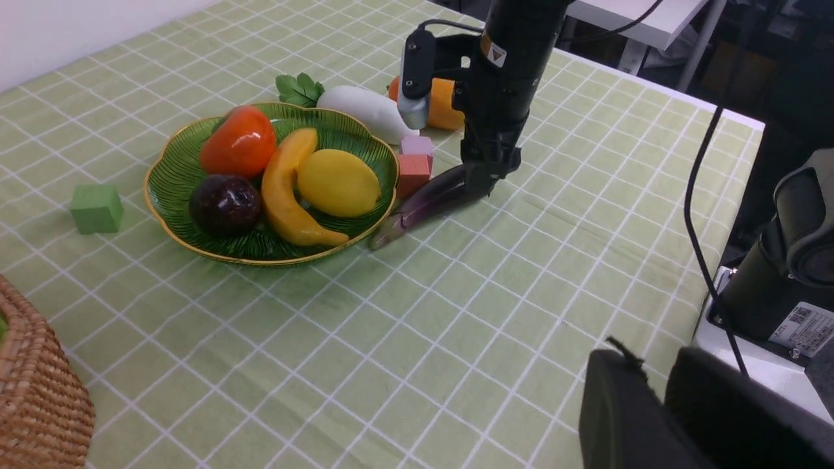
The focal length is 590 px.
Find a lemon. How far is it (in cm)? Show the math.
Position in the image: (340, 189)
Endpoints: (300, 164), (376, 202)
Size in the image = √((376 − 300)² + (202 − 164)²) = 85 px
Physical size ≈ 8.3 cm
Distance from the camera = focal length × physical size / size in the image = 590 × 8.3 / 85 = 57.6 cm
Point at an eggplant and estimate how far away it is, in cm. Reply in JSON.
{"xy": [444, 196], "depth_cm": 59.4}
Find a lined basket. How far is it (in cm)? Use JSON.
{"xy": [47, 414], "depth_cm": 36.4}
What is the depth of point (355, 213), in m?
0.578
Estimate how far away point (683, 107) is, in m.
0.858
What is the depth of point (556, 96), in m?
0.844
